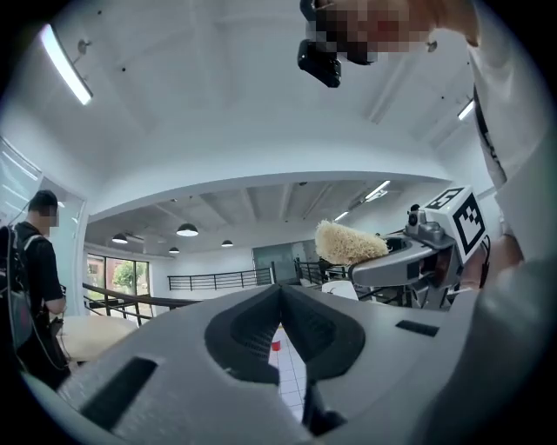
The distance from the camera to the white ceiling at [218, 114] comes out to 1.61 m.
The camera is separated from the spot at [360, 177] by 1.60 m.
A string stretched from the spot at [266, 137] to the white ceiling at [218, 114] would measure 1.01 m.
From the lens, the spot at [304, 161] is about 1.41 m away.
